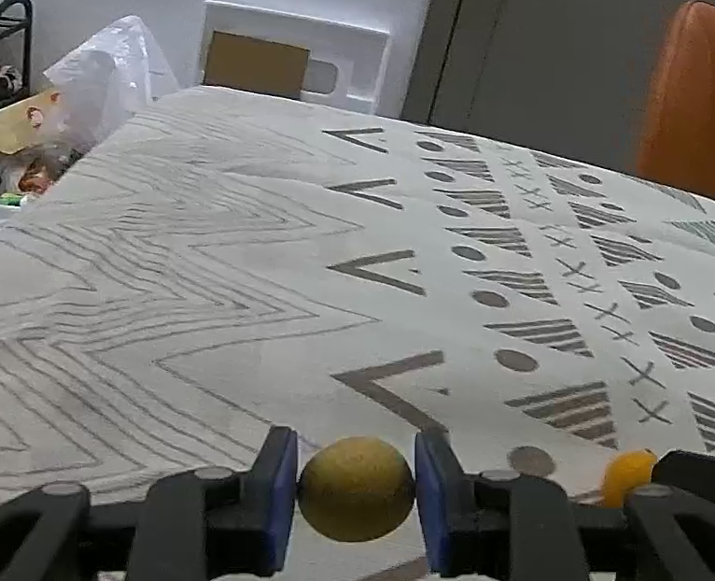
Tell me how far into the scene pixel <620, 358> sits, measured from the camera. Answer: 0.298 m
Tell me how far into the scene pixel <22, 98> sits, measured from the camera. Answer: 1.668 m
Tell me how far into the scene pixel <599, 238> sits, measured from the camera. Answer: 0.408 m
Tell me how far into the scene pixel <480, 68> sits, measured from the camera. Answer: 1.668 m
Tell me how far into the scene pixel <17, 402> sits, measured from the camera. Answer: 0.211 m
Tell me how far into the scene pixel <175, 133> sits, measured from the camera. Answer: 0.414 m
